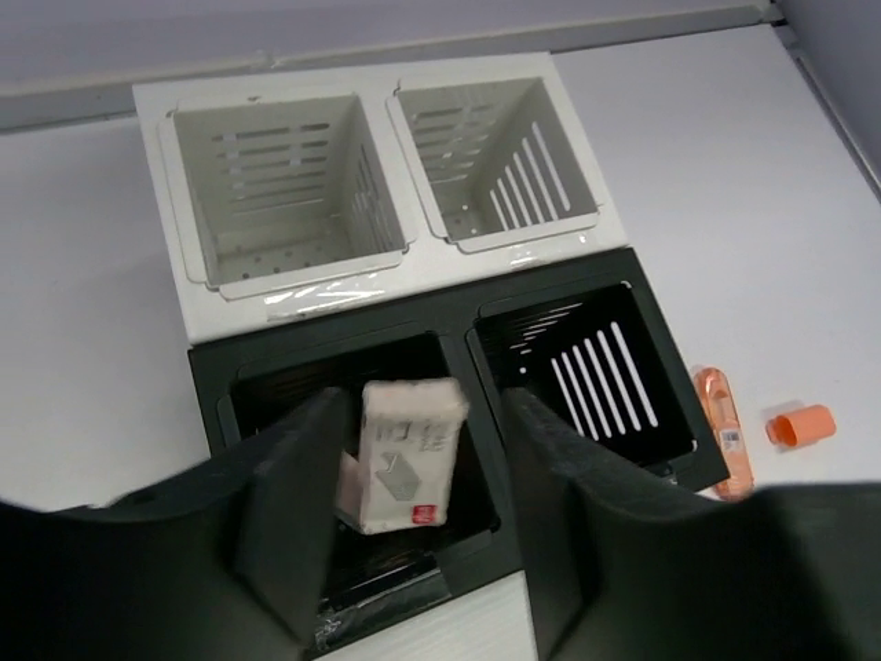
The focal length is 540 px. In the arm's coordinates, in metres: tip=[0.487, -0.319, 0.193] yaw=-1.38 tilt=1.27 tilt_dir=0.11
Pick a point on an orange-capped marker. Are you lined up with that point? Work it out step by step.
Orange-capped marker: pixel (713, 391)
Where the gripper would land if it went straight down: (423, 396)
Offset right in the image ≈ 0.242 m
Offset up in the image ≈ 0.059 m
Image right, in the arm's axes = (cos(yaw), sin(yaw)) = (cos(-1.38), sin(-1.38)) = (0.190, -0.982)
Image up, in the arm's axes = (-sin(yaw), cos(yaw)) = (0.982, 0.190)
Move = offset right × image right + offset up × image up = 0.242 × (0.190, -0.982) + 0.059 × (0.982, 0.190) = (0.104, -0.226) m
Target = tip + move = (0.487, -0.319) + (0.104, -0.226) = (0.591, -0.545) m
Length of the move = √(0.104² + (-0.226)²) = 0.249 m
Lined up (within 0.02 m)? 0.249 ≥ 0.02, so no
